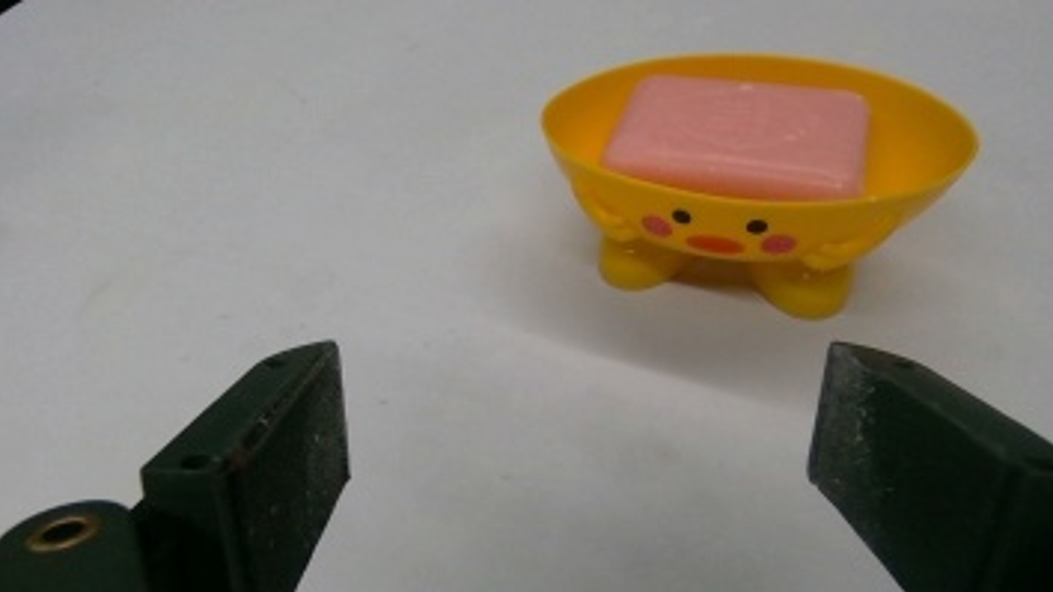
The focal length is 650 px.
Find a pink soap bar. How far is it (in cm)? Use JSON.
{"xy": [742, 141], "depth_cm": 19.3}
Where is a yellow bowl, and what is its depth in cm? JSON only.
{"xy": [923, 138], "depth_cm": 19.6}
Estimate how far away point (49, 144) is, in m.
0.365
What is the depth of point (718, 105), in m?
0.204
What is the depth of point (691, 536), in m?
0.181
